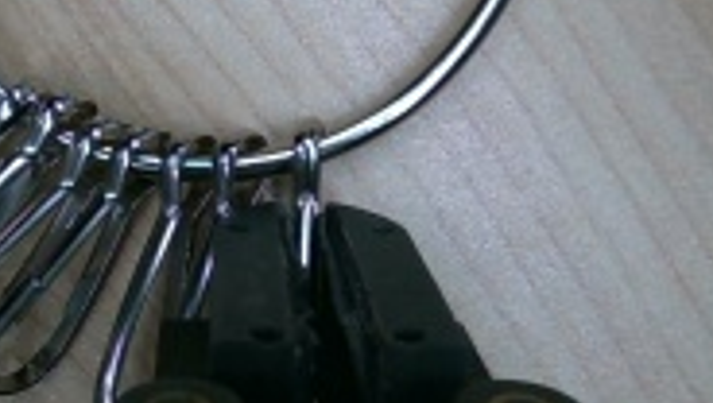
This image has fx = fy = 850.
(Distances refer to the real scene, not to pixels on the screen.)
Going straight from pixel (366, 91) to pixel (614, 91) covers 1.3 in.
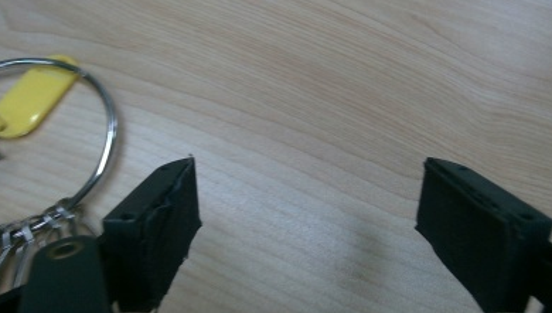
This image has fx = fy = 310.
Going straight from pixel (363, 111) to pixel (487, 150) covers 2.4 in.
